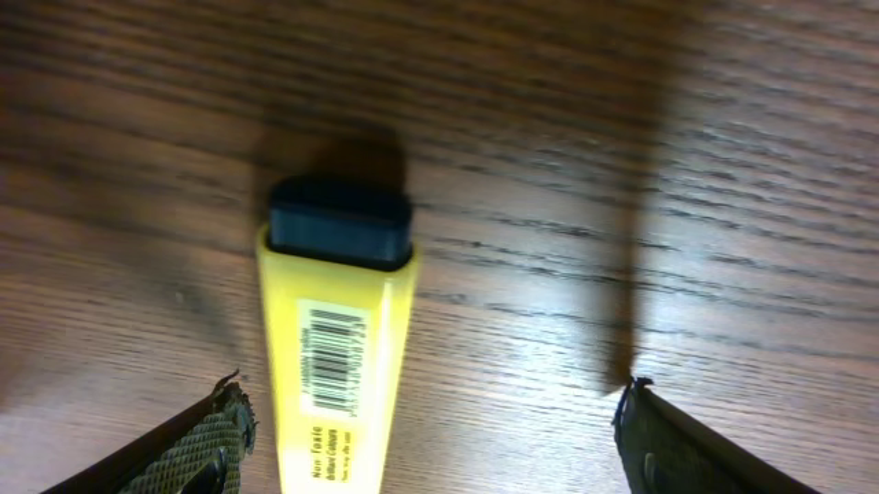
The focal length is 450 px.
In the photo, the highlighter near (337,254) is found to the left of the gripper.
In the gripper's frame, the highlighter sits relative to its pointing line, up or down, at four centimetres up.
